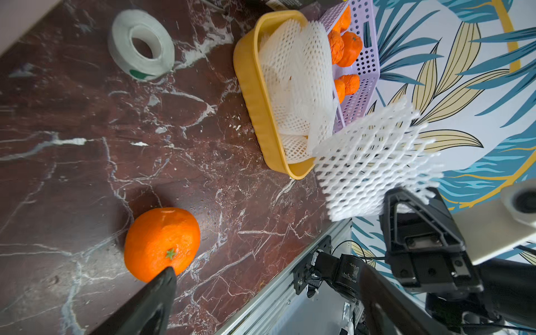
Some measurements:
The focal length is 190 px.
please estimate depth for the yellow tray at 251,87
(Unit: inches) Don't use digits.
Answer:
eleven inches
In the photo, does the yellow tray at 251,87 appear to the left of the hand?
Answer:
yes
